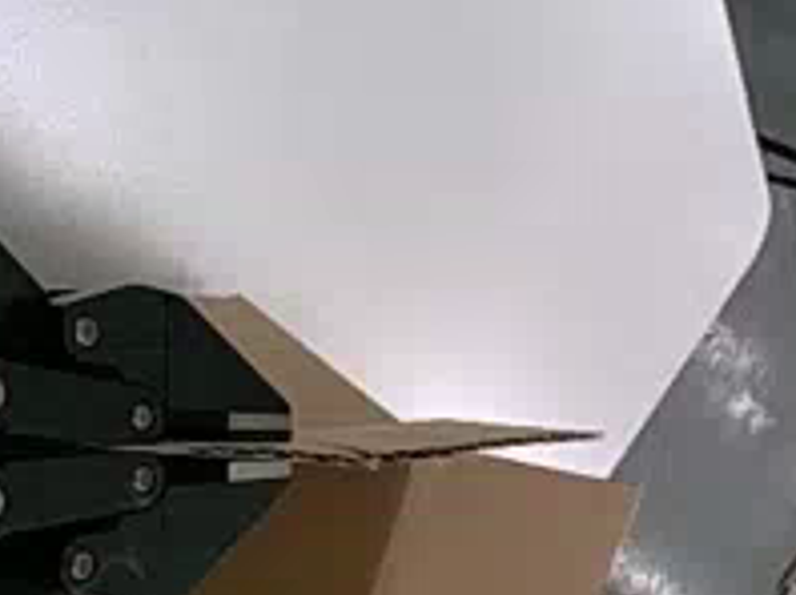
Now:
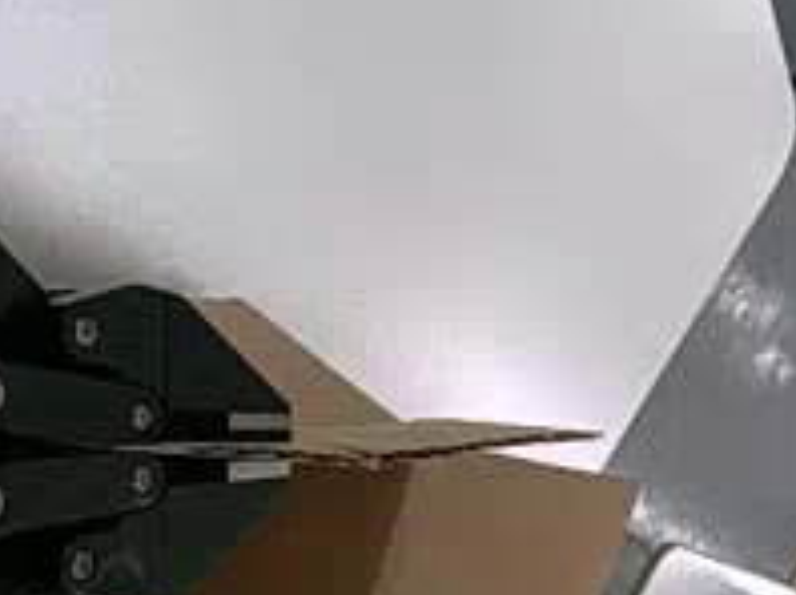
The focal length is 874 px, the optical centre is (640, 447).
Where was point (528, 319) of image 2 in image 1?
[504, 395]
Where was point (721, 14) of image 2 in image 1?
[701, 113]
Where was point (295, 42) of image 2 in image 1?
[294, 145]
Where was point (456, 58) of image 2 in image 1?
[446, 157]
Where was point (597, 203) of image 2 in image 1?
[575, 286]
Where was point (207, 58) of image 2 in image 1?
[209, 161]
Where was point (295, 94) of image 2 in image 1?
[291, 192]
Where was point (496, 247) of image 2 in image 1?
[476, 328]
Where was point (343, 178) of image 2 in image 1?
[332, 268]
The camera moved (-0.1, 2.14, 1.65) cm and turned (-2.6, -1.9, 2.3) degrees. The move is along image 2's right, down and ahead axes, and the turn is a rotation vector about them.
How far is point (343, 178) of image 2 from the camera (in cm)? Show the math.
Same point in image 1: (332, 268)
Lens distortion: small
Corrected for the turn = (332, 268) rotated by (2.6, 1.9, -2.3) degrees = (354, 241)
Parallax in y = 241 − 178 = 63 px
Pixels from centre = 241 − 447 = -206 px
Depth = (focal length × move down − pixels from centre × move ahead) ÷ parallax = (874 × 2.14 − (-206) × 1.65) ÷ 63 = (1870.36 − (-339.9)) ÷ 63 = 2210.26 ÷ 63 = 35.1 cm
